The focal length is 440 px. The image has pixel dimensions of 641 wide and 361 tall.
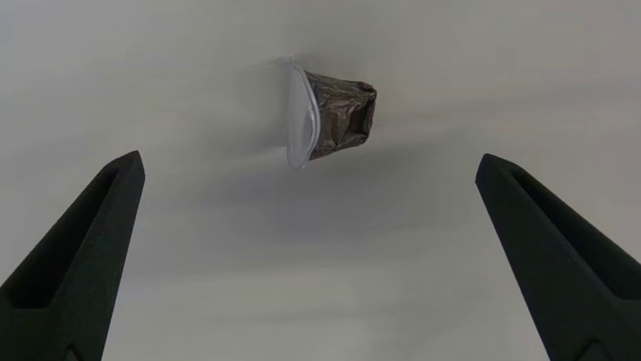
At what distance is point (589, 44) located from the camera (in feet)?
0.47

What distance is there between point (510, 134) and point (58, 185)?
17.8 cm

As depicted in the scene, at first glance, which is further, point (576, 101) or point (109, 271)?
point (576, 101)

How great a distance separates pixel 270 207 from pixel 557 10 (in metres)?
0.12

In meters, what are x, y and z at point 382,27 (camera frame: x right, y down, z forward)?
(0.019, -0.048, 0.142)

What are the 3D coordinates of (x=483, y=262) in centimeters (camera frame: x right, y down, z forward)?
(6.7, 3.4, 18.8)

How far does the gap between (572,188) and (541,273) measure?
0.09 meters

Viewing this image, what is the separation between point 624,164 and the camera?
0.535 feet

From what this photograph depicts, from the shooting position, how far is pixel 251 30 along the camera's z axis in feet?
0.47

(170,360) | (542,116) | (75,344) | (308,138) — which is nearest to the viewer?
(75,344)

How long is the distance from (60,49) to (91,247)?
10.2cm

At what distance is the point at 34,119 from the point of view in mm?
162

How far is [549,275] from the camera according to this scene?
3.63 inches

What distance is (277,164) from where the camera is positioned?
168 millimetres

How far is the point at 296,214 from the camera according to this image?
18.0 cm

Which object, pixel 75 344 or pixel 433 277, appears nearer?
pixel 75 344

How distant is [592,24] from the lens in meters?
0.14

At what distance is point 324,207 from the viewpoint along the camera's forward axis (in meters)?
0.18

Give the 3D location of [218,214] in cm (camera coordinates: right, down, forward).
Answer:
(-4.3, 1.4, 18.2)

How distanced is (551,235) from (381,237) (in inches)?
3.78

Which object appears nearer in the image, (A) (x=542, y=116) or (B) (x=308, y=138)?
(B) (x=308, y=138)

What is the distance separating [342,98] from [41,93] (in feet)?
0.37

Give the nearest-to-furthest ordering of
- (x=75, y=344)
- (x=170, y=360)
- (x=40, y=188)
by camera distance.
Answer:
(x=75, y=344), (x=40, y=188), (x=170, y=360)
